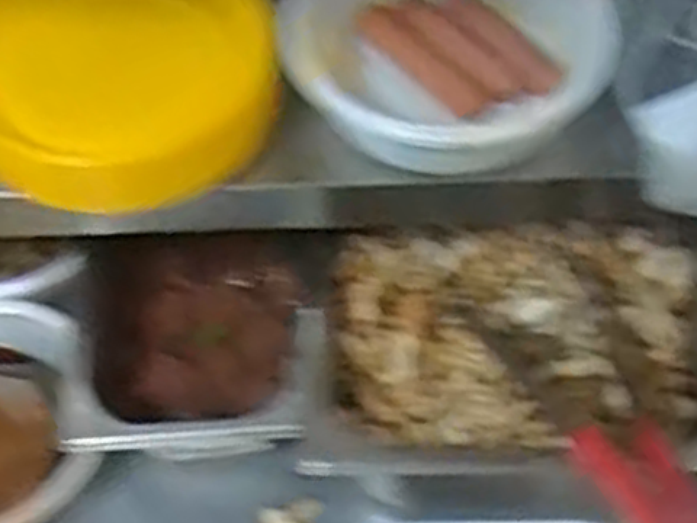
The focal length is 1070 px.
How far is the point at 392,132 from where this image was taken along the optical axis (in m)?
0.544

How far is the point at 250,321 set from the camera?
0.785 m

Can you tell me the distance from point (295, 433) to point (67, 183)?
0.683ft

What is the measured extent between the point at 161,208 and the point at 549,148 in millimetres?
210

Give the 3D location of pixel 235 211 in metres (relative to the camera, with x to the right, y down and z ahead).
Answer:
(-0.061, -0.028, 0.599)

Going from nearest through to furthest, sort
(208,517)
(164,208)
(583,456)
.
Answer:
(164,208)
(583,456)
(208,517)

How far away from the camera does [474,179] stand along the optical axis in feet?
1.897

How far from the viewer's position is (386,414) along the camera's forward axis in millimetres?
666

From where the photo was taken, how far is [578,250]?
0.719 m

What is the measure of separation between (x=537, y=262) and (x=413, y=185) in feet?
0.602

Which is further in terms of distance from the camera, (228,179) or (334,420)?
(334,420)

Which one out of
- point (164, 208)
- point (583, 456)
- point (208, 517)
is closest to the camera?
point (164, 208)

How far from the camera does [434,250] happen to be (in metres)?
0.719

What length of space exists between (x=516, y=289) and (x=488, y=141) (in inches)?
7.39

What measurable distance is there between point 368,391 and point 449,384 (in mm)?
54

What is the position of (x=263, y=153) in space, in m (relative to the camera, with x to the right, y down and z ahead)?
(-0.046, -0.059, 0.593)

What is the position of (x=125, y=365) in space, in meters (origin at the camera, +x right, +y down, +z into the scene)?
(-0.156, 0.073, 0.773)

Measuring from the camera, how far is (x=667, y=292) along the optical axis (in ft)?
2.291

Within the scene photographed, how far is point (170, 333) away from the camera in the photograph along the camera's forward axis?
784 mm

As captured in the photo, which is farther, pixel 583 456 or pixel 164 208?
pixel 583 456

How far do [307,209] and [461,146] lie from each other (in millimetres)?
101

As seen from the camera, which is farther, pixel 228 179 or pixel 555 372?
pixel 555 372

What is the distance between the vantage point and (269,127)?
1.919ft
